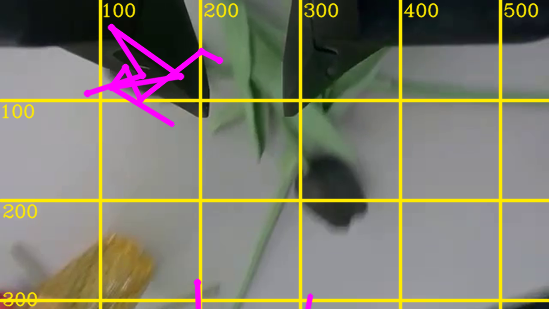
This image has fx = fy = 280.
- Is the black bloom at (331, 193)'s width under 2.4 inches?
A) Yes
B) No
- A)
